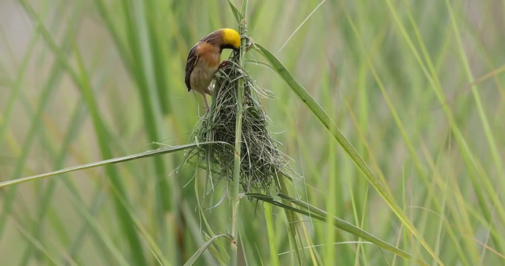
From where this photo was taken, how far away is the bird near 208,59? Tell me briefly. Depth: 1.087 meters.
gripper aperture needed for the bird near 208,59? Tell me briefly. Looks like 0.055 meters.
